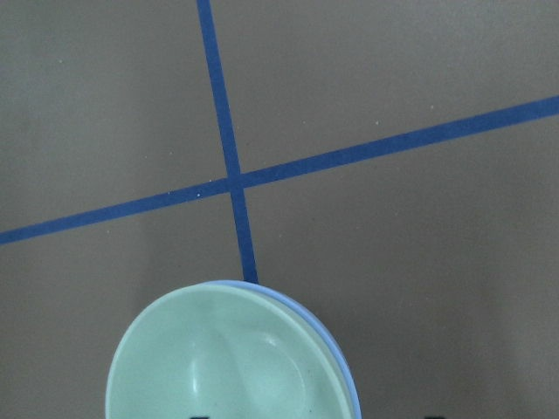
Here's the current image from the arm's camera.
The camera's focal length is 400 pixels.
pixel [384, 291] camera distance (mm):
242
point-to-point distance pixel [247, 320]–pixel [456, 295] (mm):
121
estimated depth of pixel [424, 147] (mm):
239
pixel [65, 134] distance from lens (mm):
319
